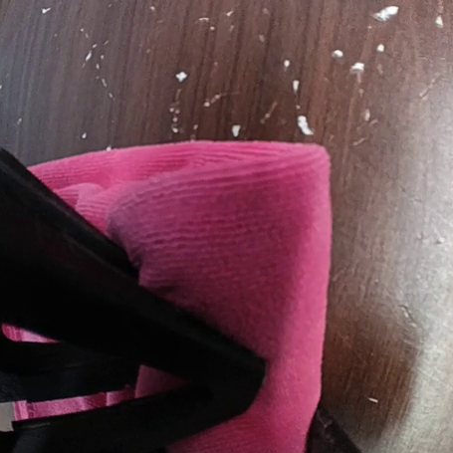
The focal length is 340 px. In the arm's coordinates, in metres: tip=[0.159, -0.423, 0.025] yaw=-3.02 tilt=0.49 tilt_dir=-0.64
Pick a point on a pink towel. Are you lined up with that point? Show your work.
Pink towel: at (220, 223)
Where the gripper would land: (233, 422)
Offset right in the image ~ 0.008 m, after correcting for the viewing angle (in raw pixels, the point is left of the landing spot)
Offset up in the image ~ 0.060 m
Image right, in the arm's axes = (cos(yaw), sin(yaw)) = (cos(-3.02), sin(-3.02)) = (-0.993, -0.121)
Image up, in the arm's axes = (-sin(yaw), cos(yaw)) = (0.121, -0.993)
Move = offset right * image right + offset up * image up = 0.008 * (-0.993, -0.121) + 0.060 * (0.121, -0.993) = (-0.001, -0.061) m
Target = tip + move = (0.159, -0.423) + (-0.001, -0.061) = (0.158, -0.484) m
Distance to move = sqrt((-0.001)**2 + (-0.061)**2) = 0.061 m
Lined up (within 0.02 m)? 0.061 >= 0.02, so no
